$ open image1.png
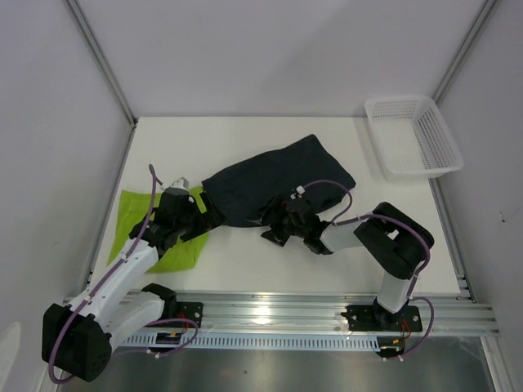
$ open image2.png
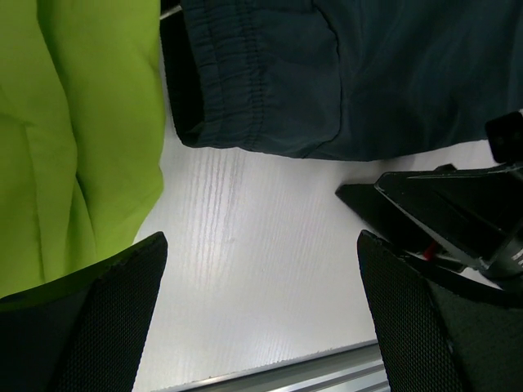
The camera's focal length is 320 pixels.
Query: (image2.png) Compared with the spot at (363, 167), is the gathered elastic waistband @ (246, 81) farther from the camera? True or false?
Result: False
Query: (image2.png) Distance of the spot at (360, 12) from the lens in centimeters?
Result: The spot at (360, 12) sits about 23.8 centimetres away.
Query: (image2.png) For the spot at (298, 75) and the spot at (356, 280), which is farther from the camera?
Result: The spot at (356, 280) is the farther one.
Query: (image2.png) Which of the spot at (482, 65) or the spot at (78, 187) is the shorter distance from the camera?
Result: The spot at (78, 187), it seems.
